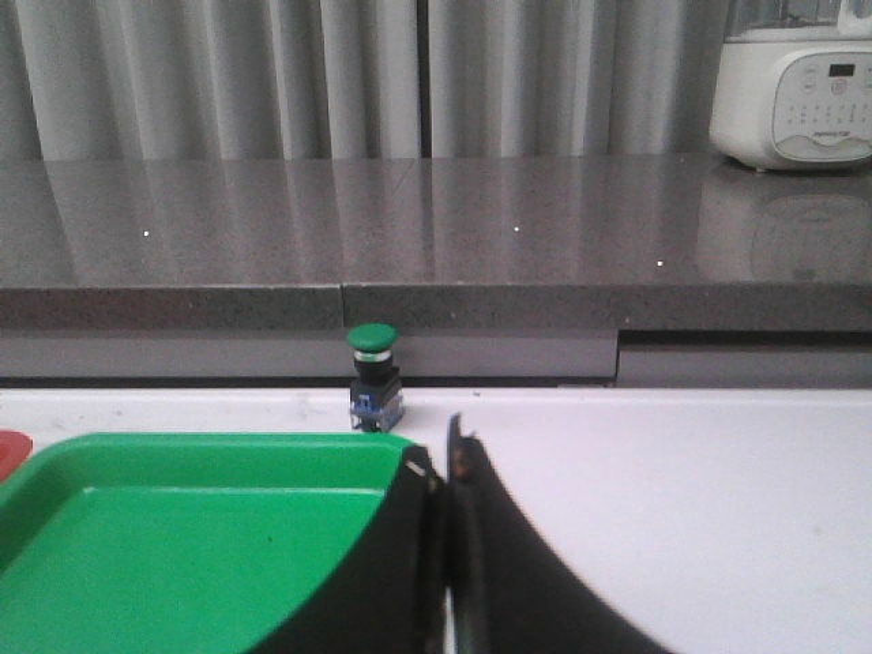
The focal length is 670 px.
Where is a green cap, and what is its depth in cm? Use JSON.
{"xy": [374, 337], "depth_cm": 49.4}
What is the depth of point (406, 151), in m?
1.131
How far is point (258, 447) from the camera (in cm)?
44.4
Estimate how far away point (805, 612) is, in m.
0.341
